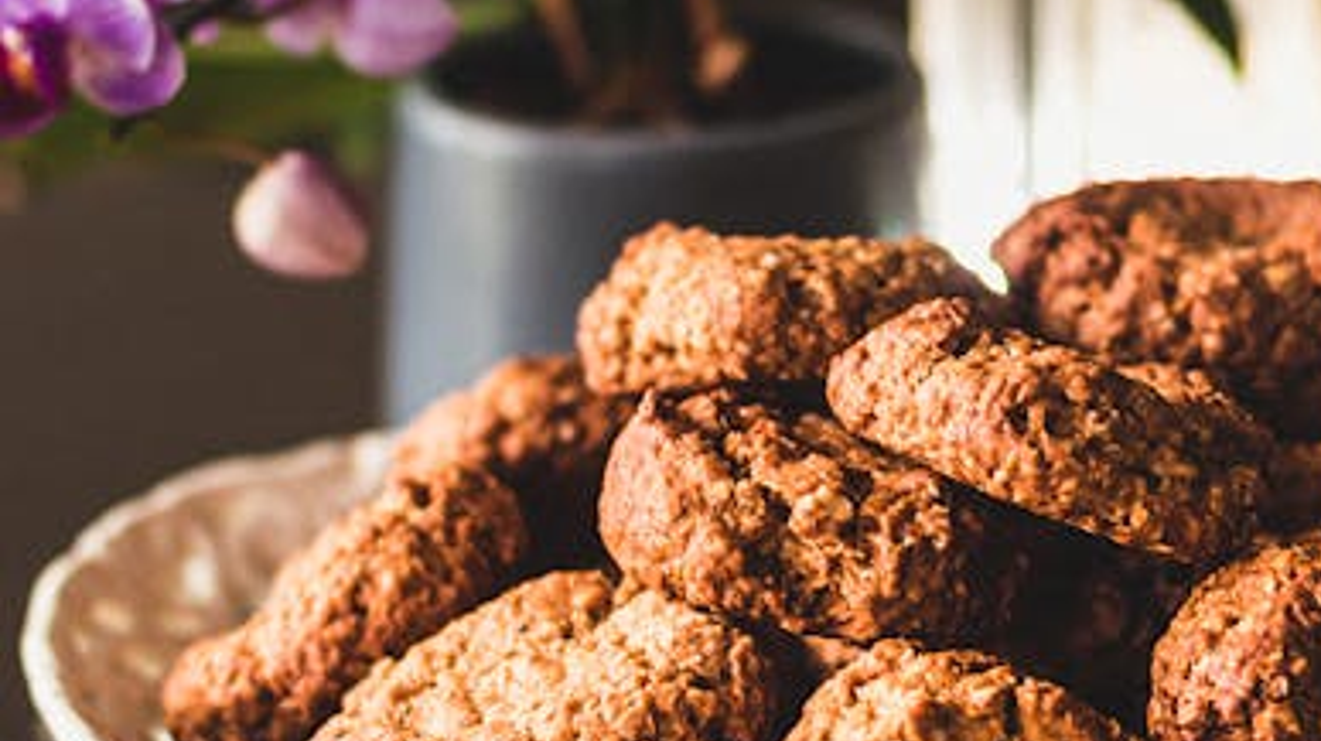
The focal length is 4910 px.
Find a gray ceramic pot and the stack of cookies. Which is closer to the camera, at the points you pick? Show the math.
Gray ceramic pot: at (602, 186), depth ≈ 89.5 cm
Stack of cookies: at (923, 592), depth ≈ 68.5 cm
Depths: 68.5 < 89.5
Answer: stack of cookies
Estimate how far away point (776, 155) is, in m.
0.894
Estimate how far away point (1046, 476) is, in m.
0.675
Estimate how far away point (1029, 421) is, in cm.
67.7
